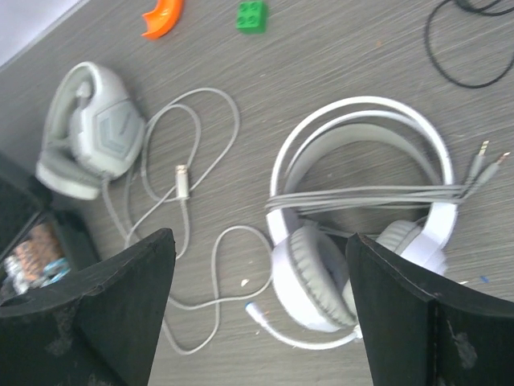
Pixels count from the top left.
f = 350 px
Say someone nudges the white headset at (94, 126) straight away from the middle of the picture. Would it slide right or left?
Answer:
left
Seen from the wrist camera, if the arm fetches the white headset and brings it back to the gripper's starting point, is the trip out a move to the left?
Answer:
yes
